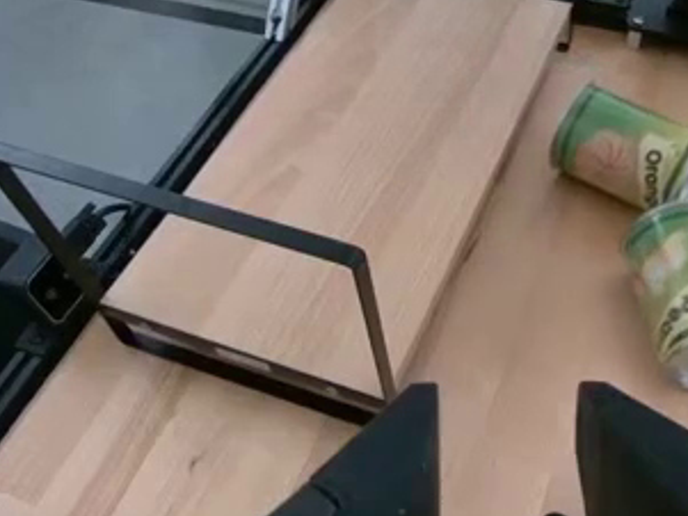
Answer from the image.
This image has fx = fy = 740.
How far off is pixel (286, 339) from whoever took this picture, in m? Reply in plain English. Pixel (286, 339) is at a depth of 0.447m.
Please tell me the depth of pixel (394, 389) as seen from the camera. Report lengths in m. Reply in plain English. Pixel (394, 389) is at a depth of 0.411m.
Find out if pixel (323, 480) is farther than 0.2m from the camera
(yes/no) no
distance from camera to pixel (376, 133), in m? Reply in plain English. The distance from the camera to pixel (376, 133) is 0.548m.
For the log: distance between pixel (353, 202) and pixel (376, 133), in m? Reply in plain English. The Euclidean distance from pixel (353, 202) to pixel (376, 133) measures 0.069m.
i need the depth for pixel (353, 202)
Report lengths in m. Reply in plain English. From the lens, pixel (353, 202) is about 0.508m away.
